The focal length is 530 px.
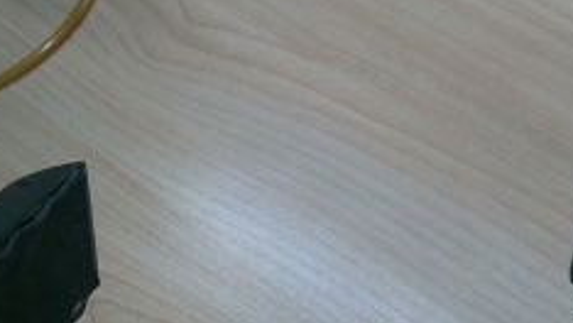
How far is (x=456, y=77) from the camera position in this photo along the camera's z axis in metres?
0.224

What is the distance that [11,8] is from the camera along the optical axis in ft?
0.814

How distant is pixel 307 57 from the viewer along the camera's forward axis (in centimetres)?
23.1

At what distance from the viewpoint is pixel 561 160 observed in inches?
8.12

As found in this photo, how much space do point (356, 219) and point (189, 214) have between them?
6.3 centimetres

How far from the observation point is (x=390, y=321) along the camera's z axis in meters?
0.184

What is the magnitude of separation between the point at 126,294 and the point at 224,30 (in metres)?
0.121

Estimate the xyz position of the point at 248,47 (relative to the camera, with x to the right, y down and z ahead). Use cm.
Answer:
(-1.7, -5.0, 23.4)

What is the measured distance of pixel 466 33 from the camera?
234mm

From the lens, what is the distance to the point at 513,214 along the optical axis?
7.80 inches

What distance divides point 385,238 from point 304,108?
2.47 inches

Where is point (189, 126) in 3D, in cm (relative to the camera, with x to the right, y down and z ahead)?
(-4.0, -1.5, 21.9)

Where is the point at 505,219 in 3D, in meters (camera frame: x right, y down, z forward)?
(0.081, 0.021, 0.198)

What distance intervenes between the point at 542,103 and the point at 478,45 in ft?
0.121

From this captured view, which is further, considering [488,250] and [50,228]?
[488,250]

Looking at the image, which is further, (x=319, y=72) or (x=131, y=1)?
(x=131, y=1)

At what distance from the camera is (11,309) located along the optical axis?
0.215 feet

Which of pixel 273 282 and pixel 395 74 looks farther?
pixel 395 74

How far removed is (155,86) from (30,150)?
0.057 m

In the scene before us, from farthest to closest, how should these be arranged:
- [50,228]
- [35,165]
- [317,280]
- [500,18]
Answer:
[500,18], [35,165], [317,280], [50,228]

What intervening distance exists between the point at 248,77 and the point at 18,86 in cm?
10.0

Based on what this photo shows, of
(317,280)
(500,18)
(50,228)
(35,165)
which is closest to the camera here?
(50,228)

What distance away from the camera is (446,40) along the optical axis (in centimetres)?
23.3
